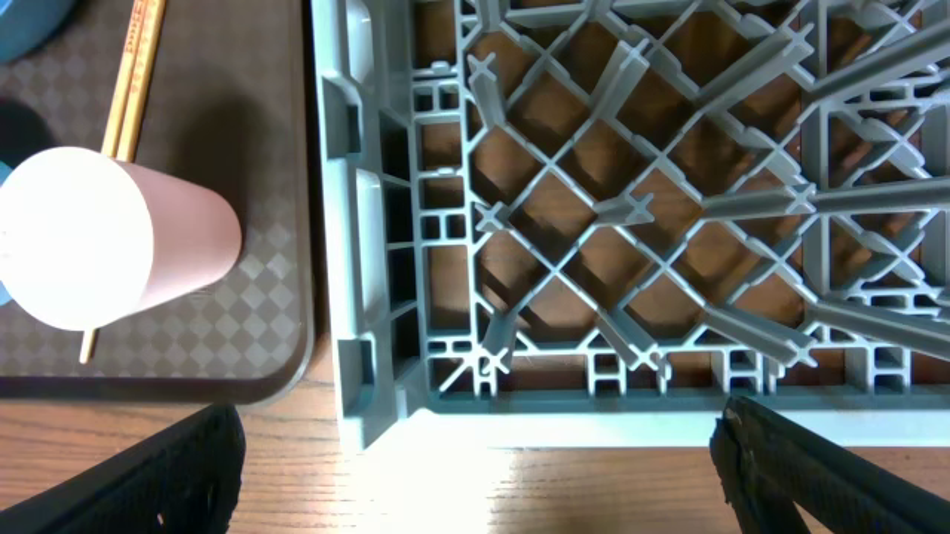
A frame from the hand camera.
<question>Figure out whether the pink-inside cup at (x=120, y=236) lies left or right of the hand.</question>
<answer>The pink-inside cup at (x=120, y=236)? left.</answer>
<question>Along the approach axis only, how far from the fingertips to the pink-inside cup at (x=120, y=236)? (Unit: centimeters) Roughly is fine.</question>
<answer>11 cm more.</answer>
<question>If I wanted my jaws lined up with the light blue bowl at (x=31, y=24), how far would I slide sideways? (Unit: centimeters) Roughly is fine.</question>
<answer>24 cm left to line up with the light blue bowl at (x=31, y=24).</answer>
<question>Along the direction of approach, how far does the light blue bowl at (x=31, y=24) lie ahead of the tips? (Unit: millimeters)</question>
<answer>Roughly 217 mm ahead of the tips.</answer>
